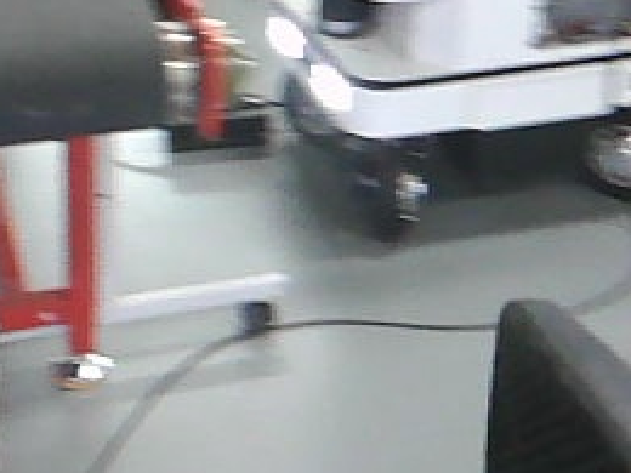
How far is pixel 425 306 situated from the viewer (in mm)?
1993

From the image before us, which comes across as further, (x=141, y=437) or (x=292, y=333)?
(x=292, y=333)

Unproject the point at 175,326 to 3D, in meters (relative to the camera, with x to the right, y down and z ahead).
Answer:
(-0.218, 0.140, 1.898)

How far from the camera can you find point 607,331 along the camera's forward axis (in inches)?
77.52

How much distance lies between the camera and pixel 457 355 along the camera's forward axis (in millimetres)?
1871

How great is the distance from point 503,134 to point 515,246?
451 mm

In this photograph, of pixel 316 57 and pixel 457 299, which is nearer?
pixel 457 299

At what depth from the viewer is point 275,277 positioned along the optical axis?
6.168 feet

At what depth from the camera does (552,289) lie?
2.064 metres

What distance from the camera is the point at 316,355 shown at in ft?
6.070

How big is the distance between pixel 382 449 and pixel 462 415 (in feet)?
0.472

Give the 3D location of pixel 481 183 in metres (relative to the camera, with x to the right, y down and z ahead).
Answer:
(0.326, -0.106, 2.378)

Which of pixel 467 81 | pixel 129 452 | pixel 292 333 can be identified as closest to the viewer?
pixel 129 452

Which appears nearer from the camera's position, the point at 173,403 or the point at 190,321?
the point at 173,403

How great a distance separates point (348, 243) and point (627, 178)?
0.557 metres

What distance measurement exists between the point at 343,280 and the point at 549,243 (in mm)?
402

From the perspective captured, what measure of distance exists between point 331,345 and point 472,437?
0.271 metres

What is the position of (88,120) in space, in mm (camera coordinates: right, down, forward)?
(-176, -90, 925)

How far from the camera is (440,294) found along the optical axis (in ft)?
6.642

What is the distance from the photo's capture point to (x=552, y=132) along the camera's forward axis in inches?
101.25

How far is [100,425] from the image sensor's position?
1693 mm

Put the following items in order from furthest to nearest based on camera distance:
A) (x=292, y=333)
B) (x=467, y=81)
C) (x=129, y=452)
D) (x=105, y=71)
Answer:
(x=467, y=81), (x=292, y=333), (x=129, y=452), (x=105, y=71)

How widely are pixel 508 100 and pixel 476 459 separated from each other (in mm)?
687
